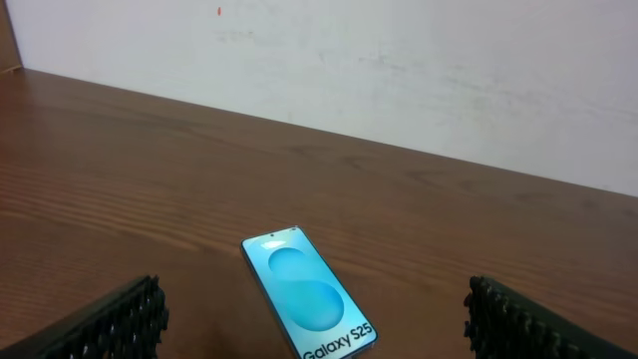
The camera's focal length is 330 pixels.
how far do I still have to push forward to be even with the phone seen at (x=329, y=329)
4.3 in
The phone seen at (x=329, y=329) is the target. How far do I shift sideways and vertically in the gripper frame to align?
right: 0.3 in / down: 5.9 in
